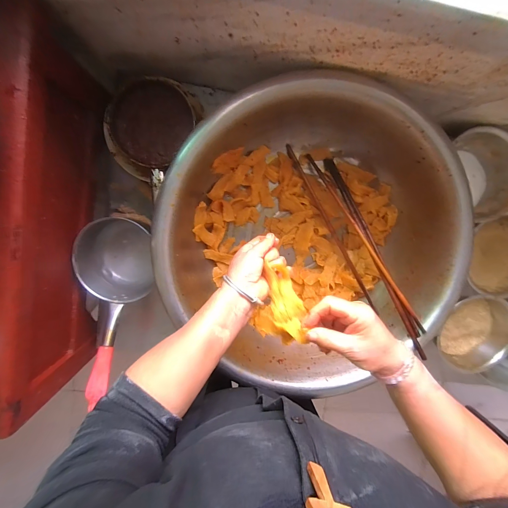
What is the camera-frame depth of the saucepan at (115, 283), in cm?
55.3
